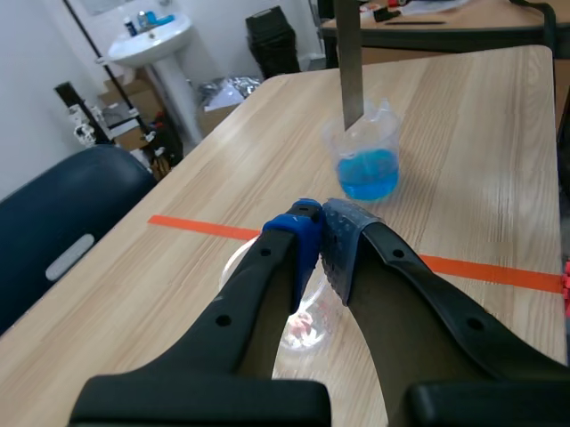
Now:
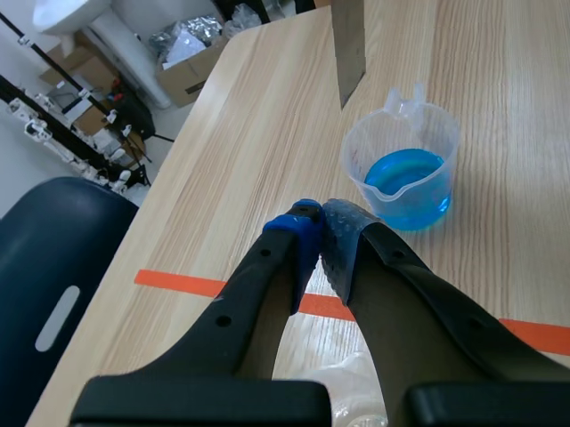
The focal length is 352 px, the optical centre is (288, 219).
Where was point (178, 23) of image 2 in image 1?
[227, 78]
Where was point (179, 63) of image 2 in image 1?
[219, 109]
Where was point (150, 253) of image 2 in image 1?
[165, 205]
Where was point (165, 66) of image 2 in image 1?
[206, 108]
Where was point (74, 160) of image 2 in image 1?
hidden
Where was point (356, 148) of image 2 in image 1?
[334, 135]
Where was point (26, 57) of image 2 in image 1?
[91, 78]
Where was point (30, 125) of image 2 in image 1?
[80, 128]
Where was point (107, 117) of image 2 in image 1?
[146, 136]
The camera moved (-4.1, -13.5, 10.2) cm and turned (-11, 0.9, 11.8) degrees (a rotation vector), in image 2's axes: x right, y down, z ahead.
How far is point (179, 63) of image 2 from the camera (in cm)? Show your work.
In image 1: (219, 109)
Lens distortion: small
Corrected for the turn = (219, 109) rotated by (11, -0.9, -11.8) degrees = (177, 48)
Shift in y = 48 - 63 = -15 px
Pixels from centre = 48 - 219 = -171 px
Depth = (focal length * move down - pixels from centre * move ahead) / shift = (352 * (-13.5) - (-171) * 10.2) / (-15) = (-4752 - (-1744.2)) / (-15) = -3007.8 / (-15) = 200.5 cm
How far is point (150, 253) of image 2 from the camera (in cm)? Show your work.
In image 1: (165, 205)
Lens distortion: small
Corrected for the turn = (165, 205) rotated by (11, -0.9, -11.8) degrees = (149, 163)
Shift in y = 163 - 253 = -90 px
Pixels from centre = 163 - 219 = -56 px
Depth = (focal length * move down - pixels from centre * move ahead) / shift = (352 * (-13.5) - (-56) * 10.2) / (-90) = (-4752 - (-571.2)) / (-90) = -4180.8 / (-90) = 46.5 cm
